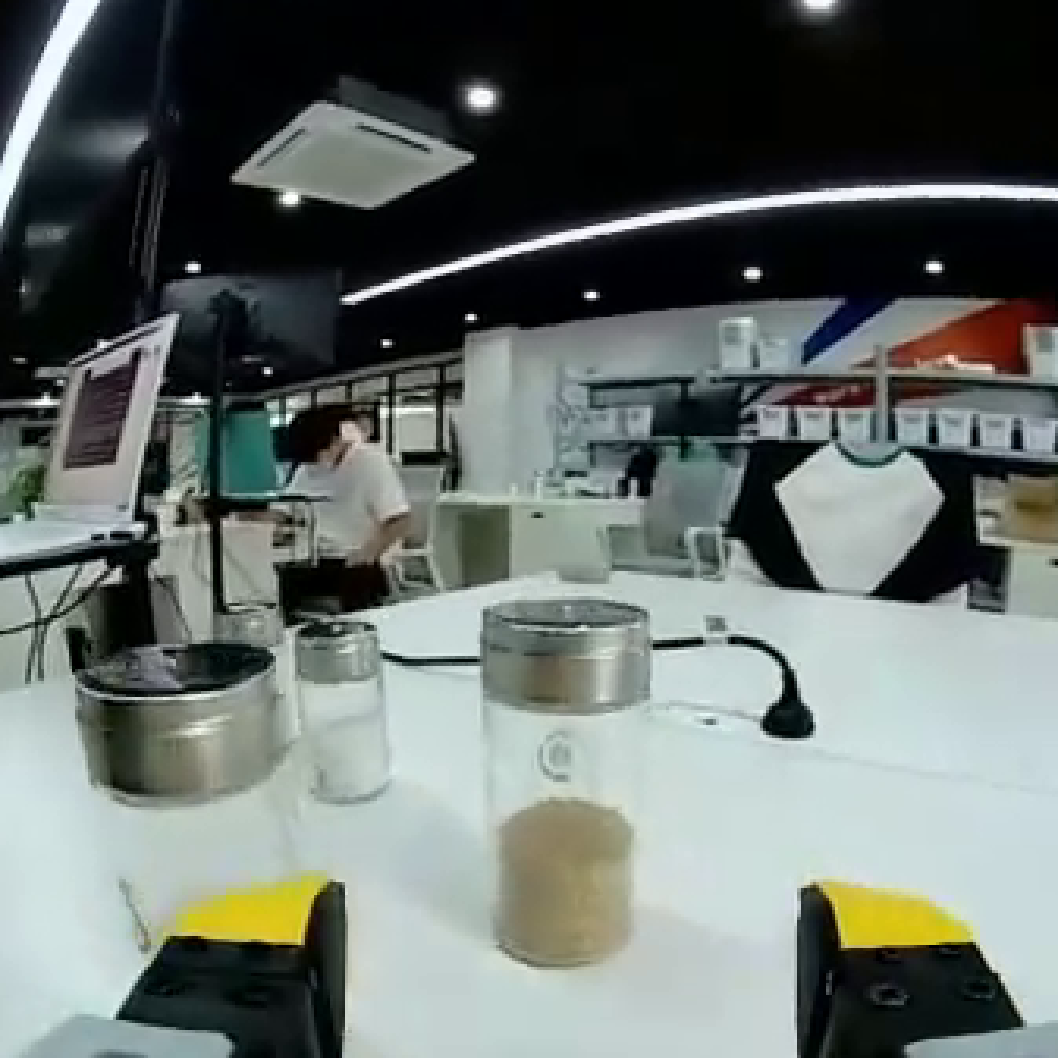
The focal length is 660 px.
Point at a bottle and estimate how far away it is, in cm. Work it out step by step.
Position in the image: (569, 777)
Opposite edges: (485, 781), (635, 781)
Size in pixels = 635 − 485 = 150 px
Actual size ≈ 4.7 cm
Distance = focal length × actual size / size in pixels = 660 × 4.7 / 150 = 20.7 cm
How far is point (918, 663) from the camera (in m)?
0.571
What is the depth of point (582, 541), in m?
3.415
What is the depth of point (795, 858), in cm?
26.9
